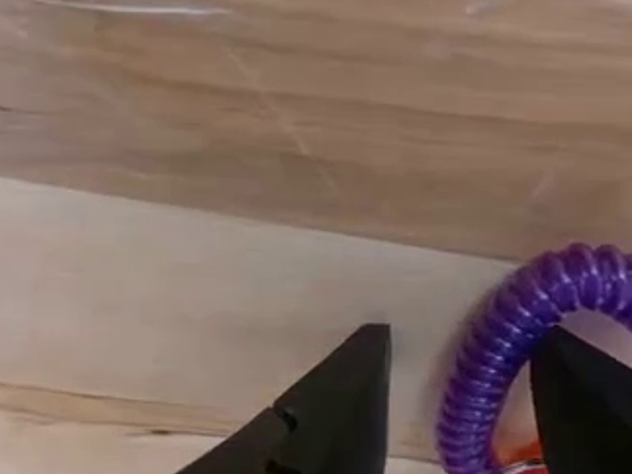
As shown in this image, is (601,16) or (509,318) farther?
(509,318)

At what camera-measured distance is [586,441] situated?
7.8 centimetres

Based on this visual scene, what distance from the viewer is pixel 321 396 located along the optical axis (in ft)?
0.254

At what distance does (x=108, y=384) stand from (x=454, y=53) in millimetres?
85

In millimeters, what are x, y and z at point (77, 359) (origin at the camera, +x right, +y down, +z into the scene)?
(-41, 21, 118)

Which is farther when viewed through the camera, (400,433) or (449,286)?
(400,433)

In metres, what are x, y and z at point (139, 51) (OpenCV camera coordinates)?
(-0.022, -0.023, 0.084)

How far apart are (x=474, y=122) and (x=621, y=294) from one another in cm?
3.5

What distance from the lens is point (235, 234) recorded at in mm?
99

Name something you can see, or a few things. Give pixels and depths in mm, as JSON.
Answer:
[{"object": "purple coiled keychain", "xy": [593, 328], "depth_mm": 100}]

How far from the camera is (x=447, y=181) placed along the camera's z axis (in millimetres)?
90

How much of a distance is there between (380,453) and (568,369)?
3.0cm

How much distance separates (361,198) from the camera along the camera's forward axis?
9.3 cm

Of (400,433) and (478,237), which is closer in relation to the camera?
(478,237)

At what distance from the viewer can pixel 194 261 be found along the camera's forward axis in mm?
103

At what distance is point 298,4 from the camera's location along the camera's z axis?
3.08 inches

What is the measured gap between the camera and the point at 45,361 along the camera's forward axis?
119mm
